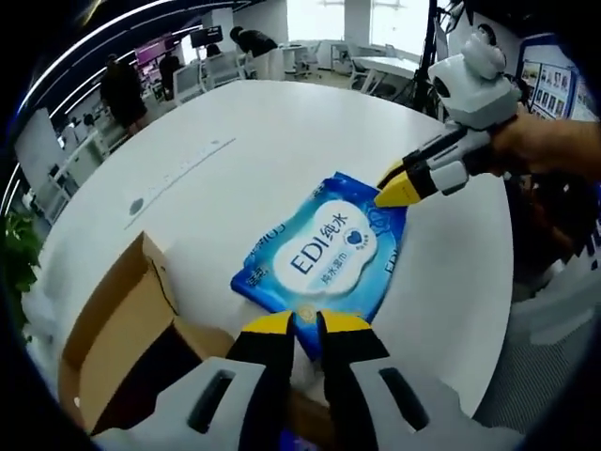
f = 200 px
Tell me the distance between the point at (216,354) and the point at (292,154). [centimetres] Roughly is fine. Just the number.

30

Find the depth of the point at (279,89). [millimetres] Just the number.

587

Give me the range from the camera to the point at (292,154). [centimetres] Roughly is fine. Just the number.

32

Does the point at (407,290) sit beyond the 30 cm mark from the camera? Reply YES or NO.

NO

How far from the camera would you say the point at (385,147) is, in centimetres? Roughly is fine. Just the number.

34

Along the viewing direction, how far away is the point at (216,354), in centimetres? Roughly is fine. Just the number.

9

